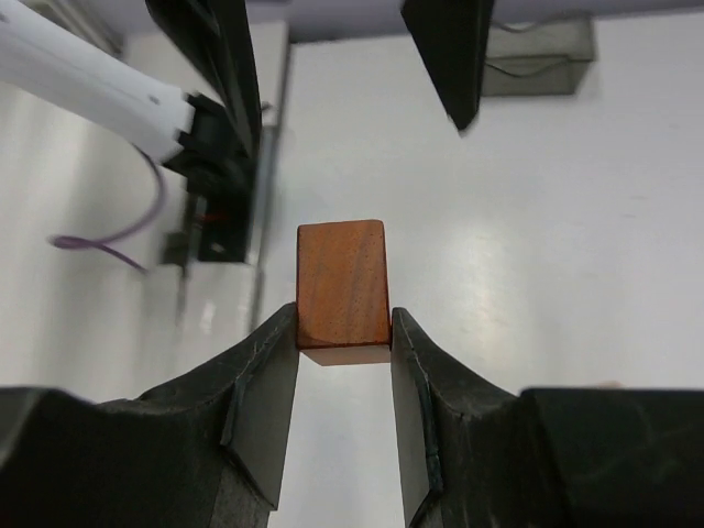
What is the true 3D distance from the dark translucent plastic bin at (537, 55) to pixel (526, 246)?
28.2 centimetres.
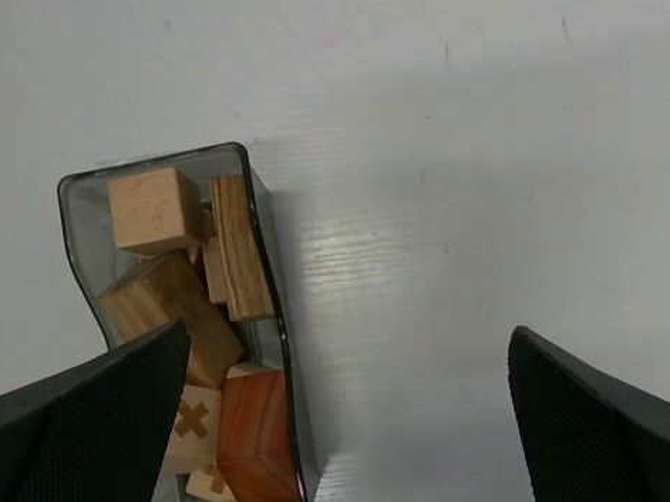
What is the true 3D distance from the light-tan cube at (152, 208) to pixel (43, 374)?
12.7 centimetres.
